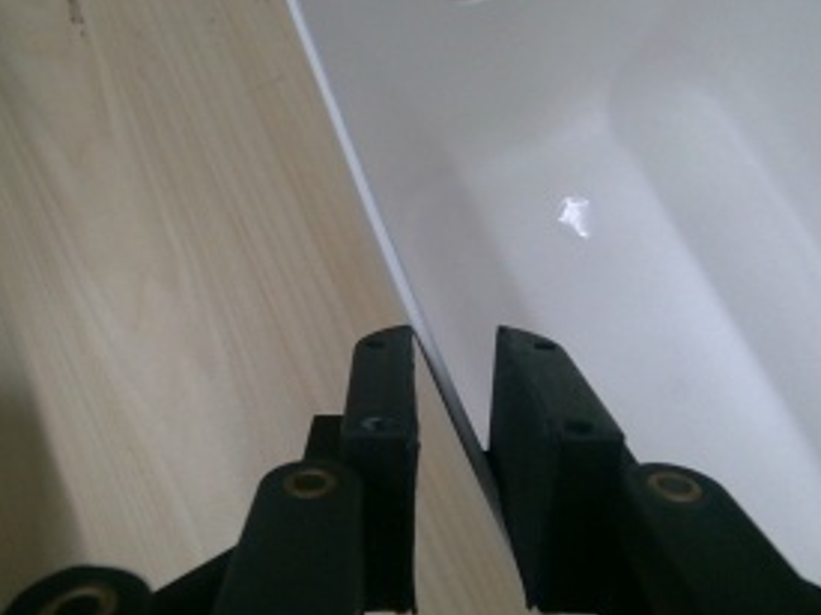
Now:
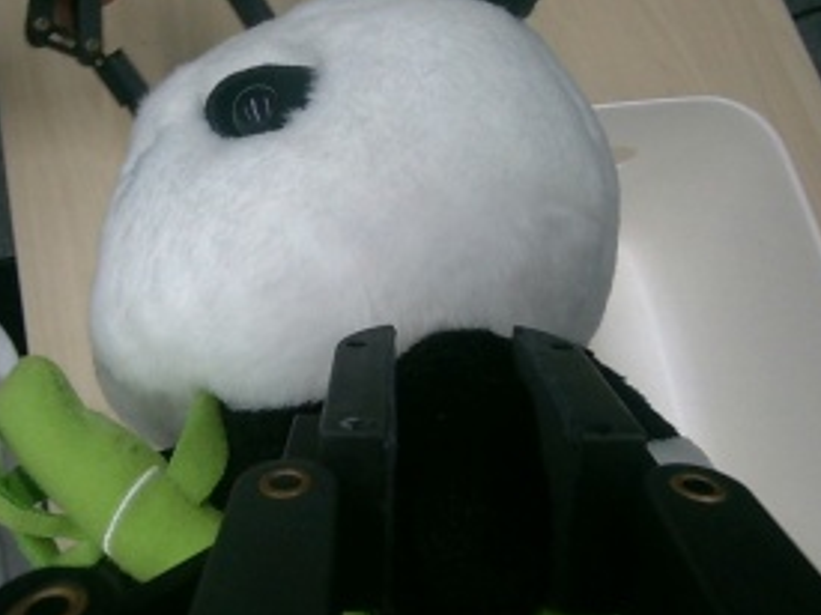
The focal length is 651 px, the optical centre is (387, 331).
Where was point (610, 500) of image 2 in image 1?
on the gripper
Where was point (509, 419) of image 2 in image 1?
moved
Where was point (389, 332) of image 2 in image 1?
moved
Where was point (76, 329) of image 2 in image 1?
out of view
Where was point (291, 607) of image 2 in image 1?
on the gripper
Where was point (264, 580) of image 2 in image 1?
on the gripper
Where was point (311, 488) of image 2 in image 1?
on the gripper
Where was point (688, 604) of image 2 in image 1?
on the gripper
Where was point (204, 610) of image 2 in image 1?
on the gripper
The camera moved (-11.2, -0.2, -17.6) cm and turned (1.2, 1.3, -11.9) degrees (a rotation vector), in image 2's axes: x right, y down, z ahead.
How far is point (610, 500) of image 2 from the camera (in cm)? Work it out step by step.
In image 1: it moves with the camera, so can't triangulate
Depth: about 7.4 cm
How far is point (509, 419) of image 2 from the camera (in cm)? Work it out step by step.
In image 1: it moved, so can't triangulate
Depth: about 9.3 cm
